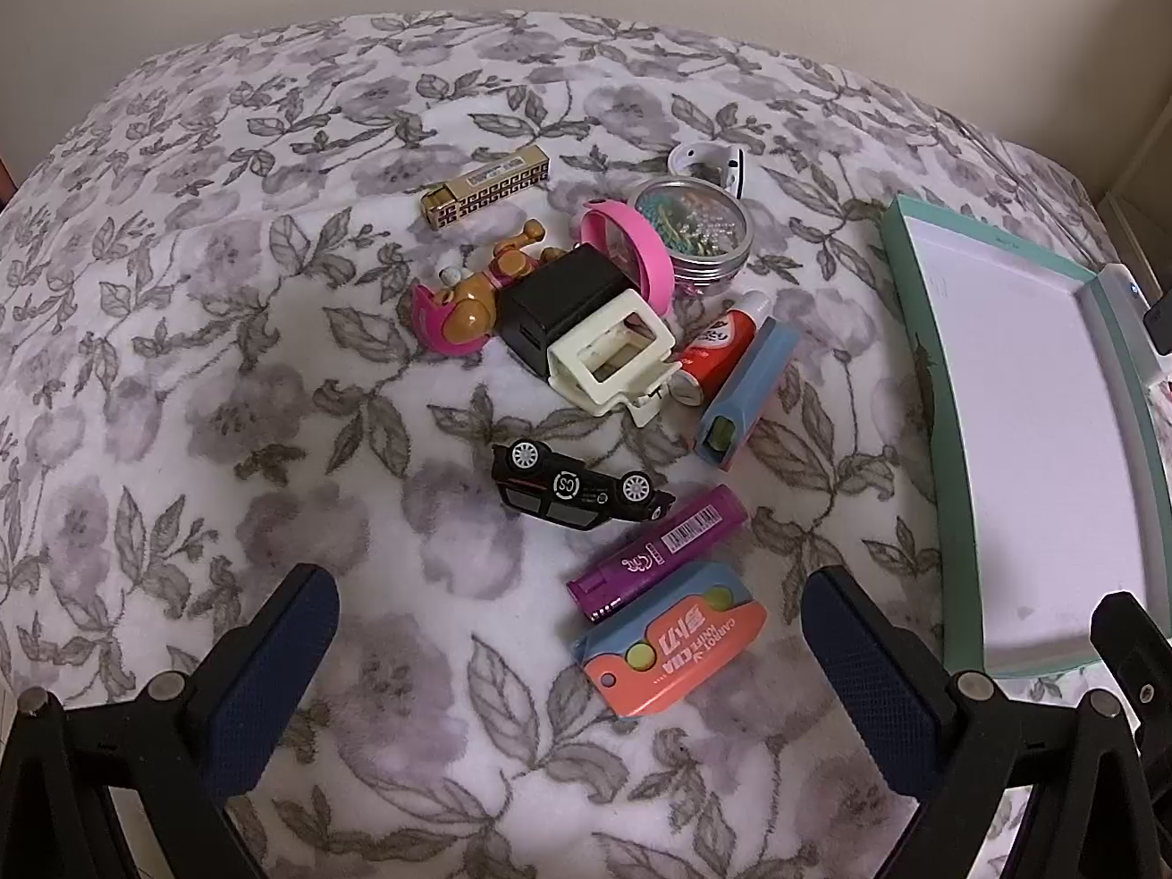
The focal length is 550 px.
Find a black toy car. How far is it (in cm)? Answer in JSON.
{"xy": [551, 485], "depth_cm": 20.7}
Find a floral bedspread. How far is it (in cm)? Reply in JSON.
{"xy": [168, 389], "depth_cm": 25.2}
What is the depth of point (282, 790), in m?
0.167
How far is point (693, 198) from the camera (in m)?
0.282
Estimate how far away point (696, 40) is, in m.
0.430
